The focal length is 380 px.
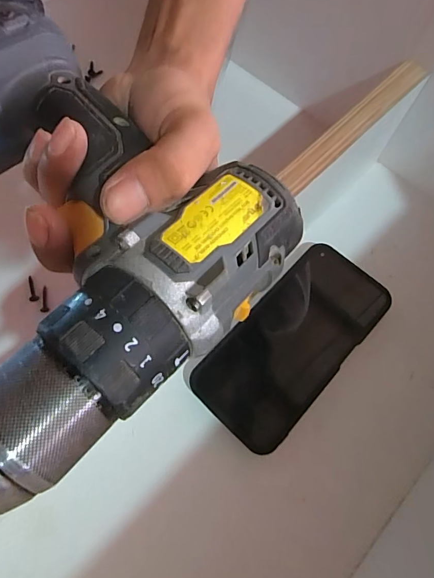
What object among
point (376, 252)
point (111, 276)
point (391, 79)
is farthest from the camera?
point (376, 252)

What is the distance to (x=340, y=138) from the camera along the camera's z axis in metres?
0.261

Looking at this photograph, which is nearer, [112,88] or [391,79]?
[112,88]

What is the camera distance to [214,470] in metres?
0.277

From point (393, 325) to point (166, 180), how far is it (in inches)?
9.99

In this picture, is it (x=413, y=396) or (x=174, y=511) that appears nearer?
(x=174, y=511)

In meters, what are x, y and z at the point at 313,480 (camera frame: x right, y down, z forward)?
(0.069, 0.137, 0.278)

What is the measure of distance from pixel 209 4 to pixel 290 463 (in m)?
0.301

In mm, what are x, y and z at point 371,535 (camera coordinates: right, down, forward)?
(105, 168, 267)

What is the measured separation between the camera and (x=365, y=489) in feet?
0.907

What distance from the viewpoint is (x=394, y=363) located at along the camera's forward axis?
0.307 meters

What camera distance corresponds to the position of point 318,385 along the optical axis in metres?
0.289

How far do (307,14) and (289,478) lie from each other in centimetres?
50.2

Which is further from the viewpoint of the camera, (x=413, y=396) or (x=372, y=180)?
(x=372, y=180)

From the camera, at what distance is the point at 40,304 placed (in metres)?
0.314

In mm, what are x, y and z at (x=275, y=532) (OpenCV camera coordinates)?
(40, 166, 265)

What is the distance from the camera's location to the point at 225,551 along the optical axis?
263 mm

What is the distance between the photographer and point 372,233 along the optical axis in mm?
352

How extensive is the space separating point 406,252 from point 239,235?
252 mm

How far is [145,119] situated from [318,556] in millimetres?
289

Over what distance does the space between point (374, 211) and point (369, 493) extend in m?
0.238

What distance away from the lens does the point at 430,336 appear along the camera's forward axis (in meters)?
0.314

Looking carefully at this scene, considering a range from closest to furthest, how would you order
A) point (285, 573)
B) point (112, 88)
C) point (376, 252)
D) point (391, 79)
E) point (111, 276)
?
1. point (111, 276)
2. point (112, 88)
3. point (285, 573)
4. point (391, 79)
5. point (376, 252)
